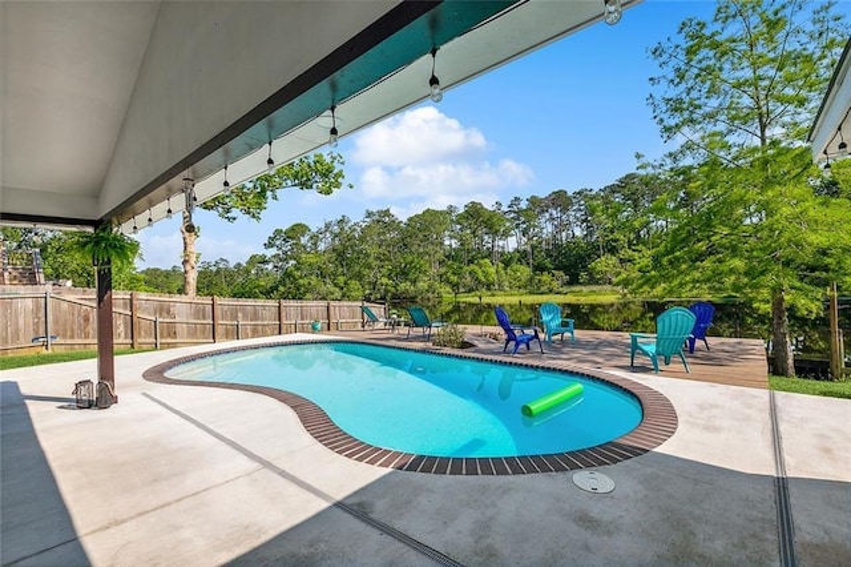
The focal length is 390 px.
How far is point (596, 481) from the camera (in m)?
2.64
